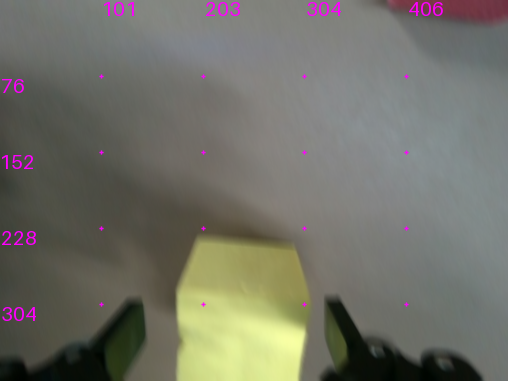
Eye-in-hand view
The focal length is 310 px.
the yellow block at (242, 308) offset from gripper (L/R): right by 0.4 cm
